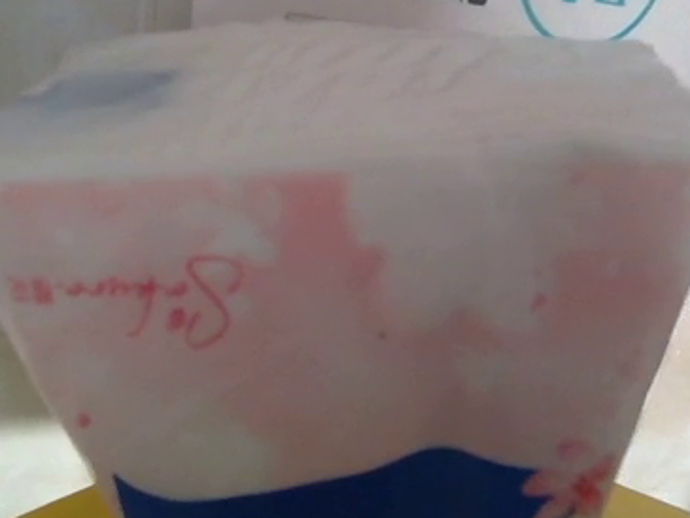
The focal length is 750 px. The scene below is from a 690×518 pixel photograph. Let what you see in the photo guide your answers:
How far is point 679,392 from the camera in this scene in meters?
0.139

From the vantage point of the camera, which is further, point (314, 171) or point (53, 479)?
point (53, 479)

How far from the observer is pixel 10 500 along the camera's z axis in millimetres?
106

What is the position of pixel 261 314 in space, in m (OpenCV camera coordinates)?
(-0.005, 0.004, 0.049)

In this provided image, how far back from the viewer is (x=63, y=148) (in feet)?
0.160

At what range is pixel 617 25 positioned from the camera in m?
0.089

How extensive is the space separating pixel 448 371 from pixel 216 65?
31 mm

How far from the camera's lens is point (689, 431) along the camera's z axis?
0.146 metres

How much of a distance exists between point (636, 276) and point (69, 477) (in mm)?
87

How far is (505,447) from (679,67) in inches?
2.83

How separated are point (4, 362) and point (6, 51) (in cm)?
4.0

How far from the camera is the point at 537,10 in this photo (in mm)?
83

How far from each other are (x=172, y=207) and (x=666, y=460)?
0.438ft

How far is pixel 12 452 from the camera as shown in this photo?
0.102 m

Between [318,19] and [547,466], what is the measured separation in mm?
49

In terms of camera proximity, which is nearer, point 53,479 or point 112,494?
point 112,494

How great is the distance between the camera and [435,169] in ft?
0.151

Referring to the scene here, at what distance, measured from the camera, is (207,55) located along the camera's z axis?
0.063 meters

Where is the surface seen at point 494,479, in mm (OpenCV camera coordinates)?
(11, 16, 55)

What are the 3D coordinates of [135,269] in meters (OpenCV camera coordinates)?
(-0.013, 0.001, 0.048)
